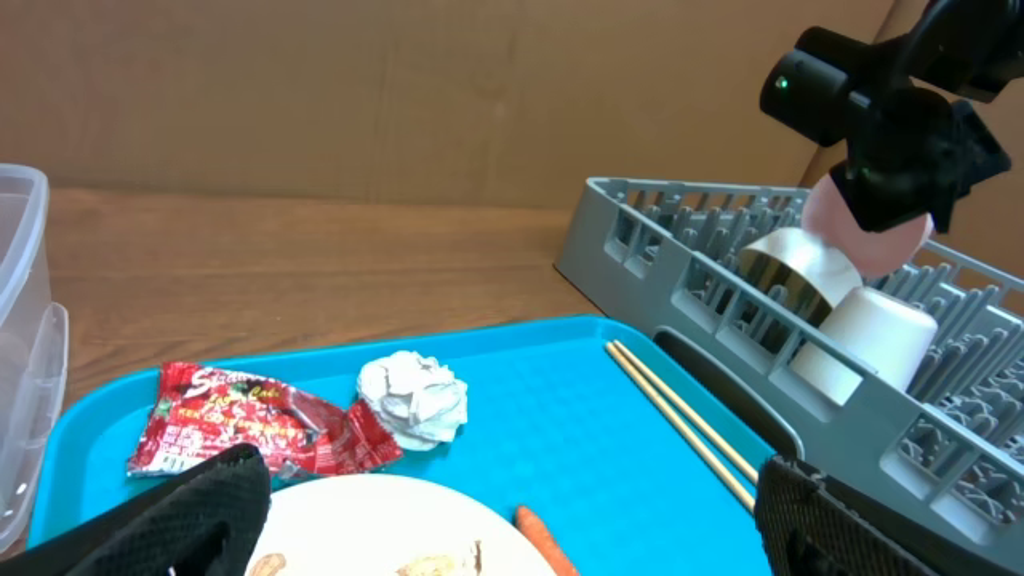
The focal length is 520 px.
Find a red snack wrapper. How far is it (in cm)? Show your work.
Location: (221, 408)
Edges: (150, 419), (377, 421)
Span in the image = √((377 - 150)² + (421 - 419)²) = 227 px
Actual span ≈ 11.2 cm
Distance from the camera = focal length × actual span / span in the image = 520 × 11.2 / 227 = 25.7 cm
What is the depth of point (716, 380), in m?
0.42
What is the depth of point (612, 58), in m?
0.66
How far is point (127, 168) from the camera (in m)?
0.50
